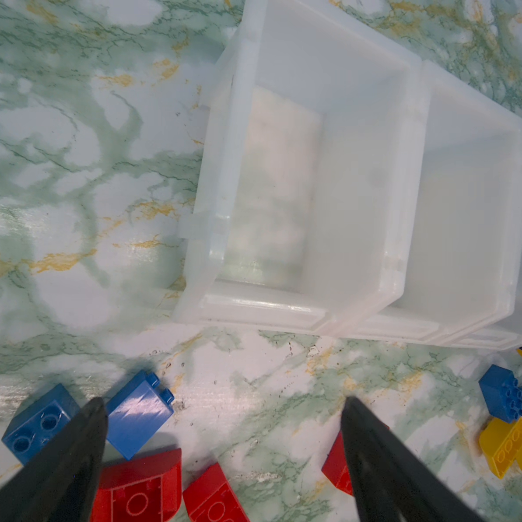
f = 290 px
**Question:** If the robot grabbed at the view's centre and missed the red fragment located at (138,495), on which side of the red fragment did that attempt land, left or right?
**Answer:** right

**Question:** Suppose another picture is butted against this photo's left edge. Is the red fragment nearer that shared border than the opposite edge?
**Answer:** yes

**Question:** Which word, right or left, makes 'the blue brick located at (141,405) is not to the ___ of the gripper' true from the camera's view?
**Answer:** right

**Question:** Where should a highlight box go to cover the blue brick located at (141,405), right or left?
**Answer:** left

